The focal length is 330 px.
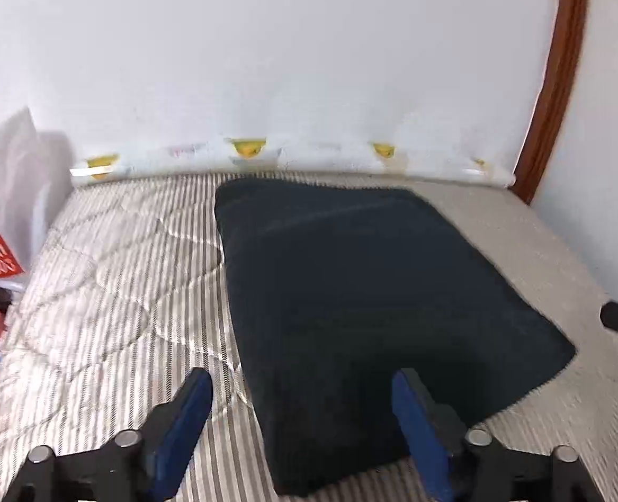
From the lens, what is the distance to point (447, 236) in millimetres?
321

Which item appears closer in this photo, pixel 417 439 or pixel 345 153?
pixel 417 439

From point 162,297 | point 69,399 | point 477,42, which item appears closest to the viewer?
point 69,399

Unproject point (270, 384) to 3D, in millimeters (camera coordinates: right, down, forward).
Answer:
(-23, 80, 183)

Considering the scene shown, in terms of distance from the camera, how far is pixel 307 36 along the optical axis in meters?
0.44

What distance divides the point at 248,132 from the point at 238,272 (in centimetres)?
33.9

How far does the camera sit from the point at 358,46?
46.4 cm

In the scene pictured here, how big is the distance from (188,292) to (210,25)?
0.40 metres

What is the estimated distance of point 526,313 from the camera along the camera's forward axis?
24.8cm

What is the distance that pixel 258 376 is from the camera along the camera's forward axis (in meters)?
0.19

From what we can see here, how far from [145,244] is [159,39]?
322 millimetres

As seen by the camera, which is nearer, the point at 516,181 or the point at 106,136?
the point at 106,136

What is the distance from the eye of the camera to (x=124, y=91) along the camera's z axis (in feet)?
1.34

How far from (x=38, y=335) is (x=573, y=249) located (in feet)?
3.12

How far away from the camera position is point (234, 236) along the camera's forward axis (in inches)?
11.92

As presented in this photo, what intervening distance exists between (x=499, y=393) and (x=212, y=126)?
1.721 ft

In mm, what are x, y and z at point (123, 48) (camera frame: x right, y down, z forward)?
(-276, -320, 366)

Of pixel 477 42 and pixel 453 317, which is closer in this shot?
pixel 453 317

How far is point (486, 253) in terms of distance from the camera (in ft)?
1.41

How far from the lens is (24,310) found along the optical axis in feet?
0.79

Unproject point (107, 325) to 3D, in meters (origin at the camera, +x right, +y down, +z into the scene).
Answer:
(-0.185, 0.064, 0.250)

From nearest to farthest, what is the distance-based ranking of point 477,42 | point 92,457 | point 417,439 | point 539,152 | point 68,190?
point 92,457 < point 417,439 < point 68,190 < point 477,42 < point 539,152

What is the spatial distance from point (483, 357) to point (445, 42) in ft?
1.85
